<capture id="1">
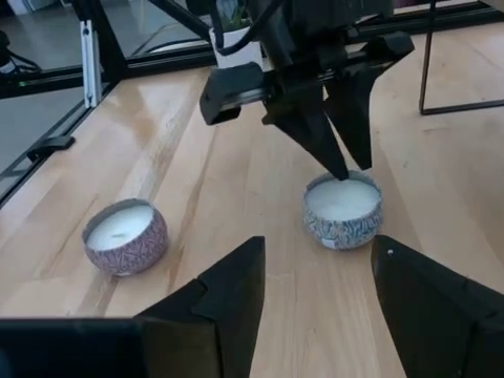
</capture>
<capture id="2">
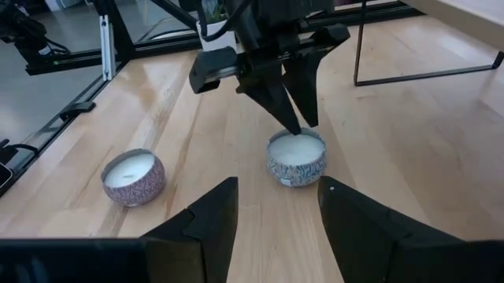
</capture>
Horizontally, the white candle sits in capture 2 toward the left.
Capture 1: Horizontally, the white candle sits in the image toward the left.
